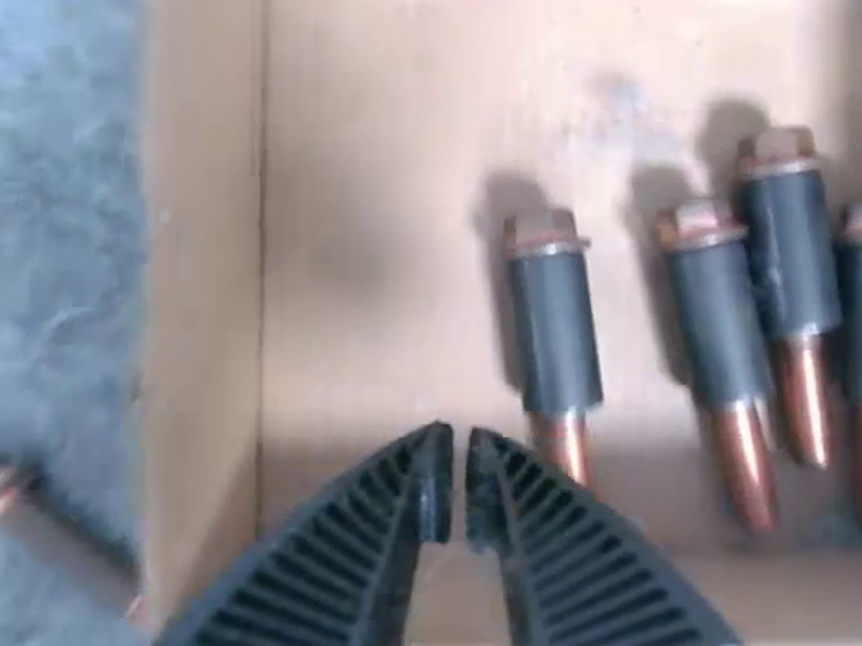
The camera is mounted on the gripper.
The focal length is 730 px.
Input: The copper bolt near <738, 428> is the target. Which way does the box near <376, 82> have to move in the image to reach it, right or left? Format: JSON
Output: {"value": "right"}
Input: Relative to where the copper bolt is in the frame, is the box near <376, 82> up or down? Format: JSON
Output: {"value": "up"}
